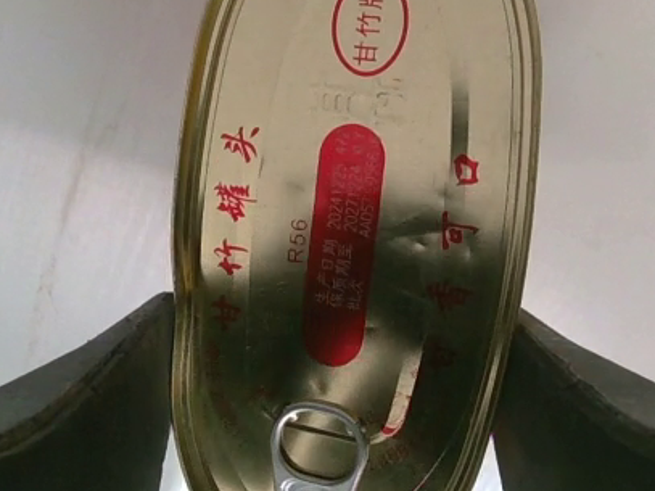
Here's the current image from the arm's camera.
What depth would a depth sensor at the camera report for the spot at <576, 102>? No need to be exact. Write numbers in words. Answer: Eighteen centimetres
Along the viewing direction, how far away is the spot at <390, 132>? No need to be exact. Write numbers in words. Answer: Eleven centimetres
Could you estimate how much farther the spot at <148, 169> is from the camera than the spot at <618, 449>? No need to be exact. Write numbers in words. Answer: Eleven centimetres
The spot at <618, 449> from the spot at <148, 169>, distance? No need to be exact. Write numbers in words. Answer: Fourteen centimetres
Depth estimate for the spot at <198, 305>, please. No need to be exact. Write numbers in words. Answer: Thirteen centimetres
